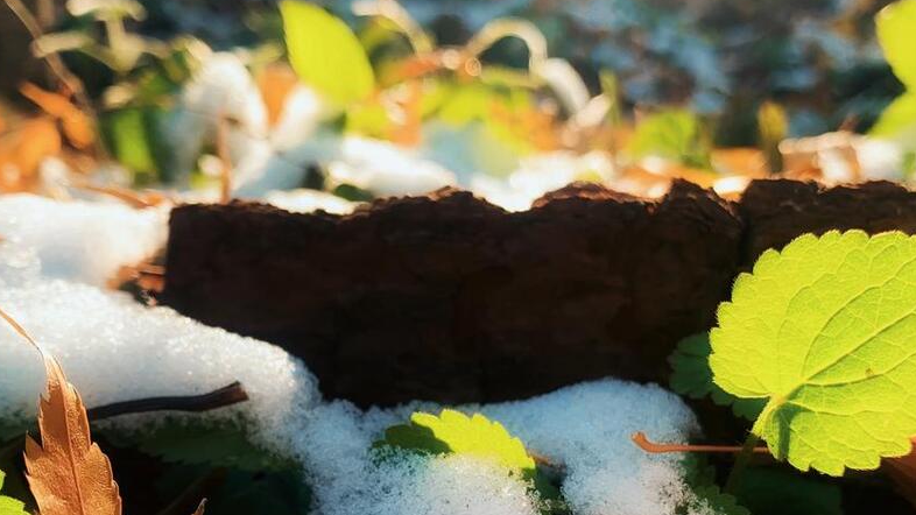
**In this image, which is closer: the thin twig located at [173, 402] or the green leaf located at [857, 339]?**
The green leaf

**Along the viewing direction, how far away is point [579, 448] (centimeters)?**
Approximately 19.6 centimeters

**Camera distance of point [190, 506] (centimeters)?**
Approximately 20.1 centimeters

**Calculate the distance from the thin twig located at [173, 402] to the green leaf located at [857, 339]. I need it in centimeters.**
Approximately 10.4 centimeters

**So is point [550, 357] further from the camera than 30 centimeters, would you say? True or false?**
False

**Measure how far point [190, 506] and point [173, 434] are from each other. I need it in centimeters.**
Approximately 1.3 centimeters

**Point [550, 357] is how far from point [579, 448] (centimeters)?**
Approximately 2.3 centimeters

